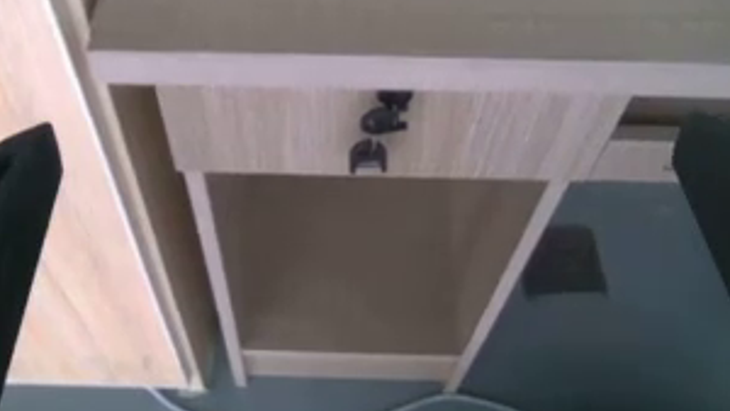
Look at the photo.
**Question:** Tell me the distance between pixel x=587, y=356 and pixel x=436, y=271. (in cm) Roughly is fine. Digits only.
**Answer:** 26

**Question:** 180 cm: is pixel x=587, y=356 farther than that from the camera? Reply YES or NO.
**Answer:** NO

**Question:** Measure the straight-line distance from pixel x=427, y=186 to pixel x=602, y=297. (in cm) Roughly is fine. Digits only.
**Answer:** 31

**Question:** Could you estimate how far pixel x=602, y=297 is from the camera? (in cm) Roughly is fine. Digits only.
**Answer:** 120

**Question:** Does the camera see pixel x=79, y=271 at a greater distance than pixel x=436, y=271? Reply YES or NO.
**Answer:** NO

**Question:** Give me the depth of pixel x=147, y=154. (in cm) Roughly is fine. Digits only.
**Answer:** 61

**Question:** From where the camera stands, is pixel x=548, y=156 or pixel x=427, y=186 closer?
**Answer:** pixel x=548, y=156

